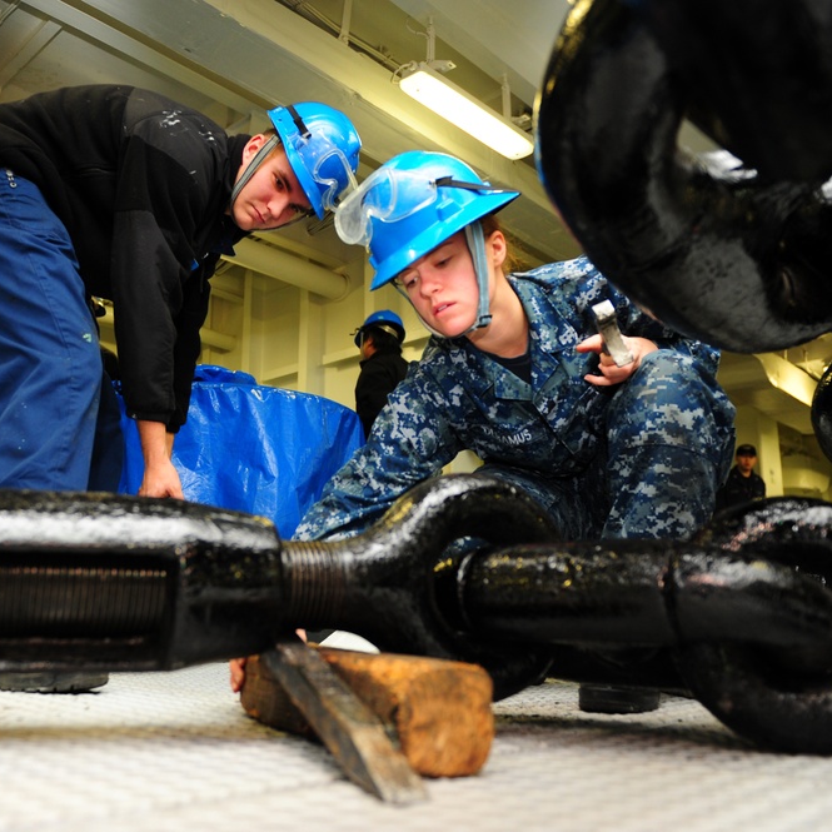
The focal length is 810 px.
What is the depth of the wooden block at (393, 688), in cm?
63.8
